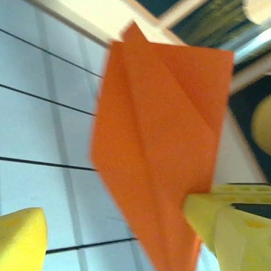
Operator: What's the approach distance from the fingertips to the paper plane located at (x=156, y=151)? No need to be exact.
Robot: 11cm
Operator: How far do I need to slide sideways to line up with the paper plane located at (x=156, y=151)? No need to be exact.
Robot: 2cm right
